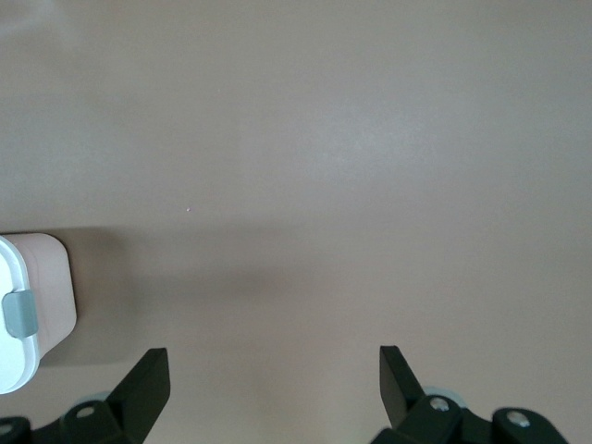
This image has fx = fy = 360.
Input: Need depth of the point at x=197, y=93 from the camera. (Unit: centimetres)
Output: 59.9 centimetres
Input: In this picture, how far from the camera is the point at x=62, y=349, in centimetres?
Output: 66.9 centimetres
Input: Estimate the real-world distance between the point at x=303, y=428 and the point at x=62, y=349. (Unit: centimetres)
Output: 48.1 centimetres
